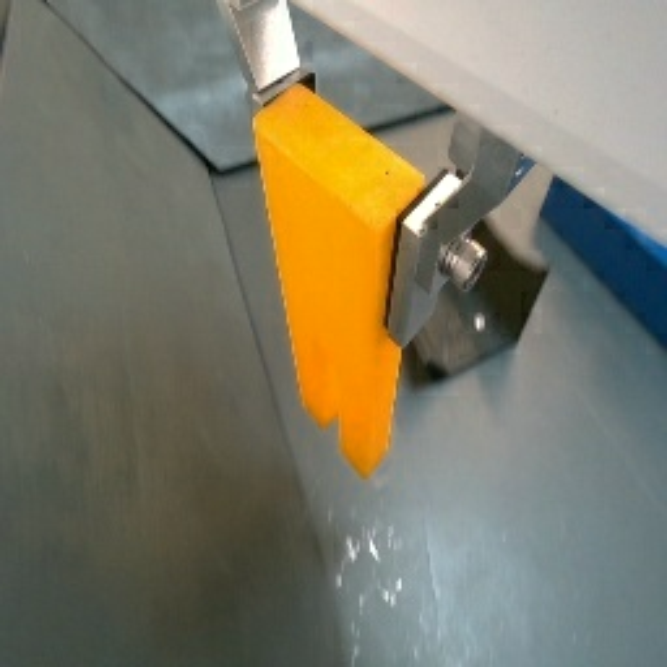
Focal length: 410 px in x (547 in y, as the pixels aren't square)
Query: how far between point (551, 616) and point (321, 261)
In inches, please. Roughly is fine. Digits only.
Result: 10
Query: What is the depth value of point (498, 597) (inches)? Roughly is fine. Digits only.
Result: 11
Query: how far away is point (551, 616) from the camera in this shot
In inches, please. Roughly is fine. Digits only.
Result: 11
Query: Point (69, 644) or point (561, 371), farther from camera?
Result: point (561, 371)
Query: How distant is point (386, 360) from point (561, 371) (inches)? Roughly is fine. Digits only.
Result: 11
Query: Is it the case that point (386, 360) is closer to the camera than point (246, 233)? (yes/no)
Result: yes
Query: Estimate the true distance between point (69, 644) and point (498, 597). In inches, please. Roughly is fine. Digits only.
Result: 10
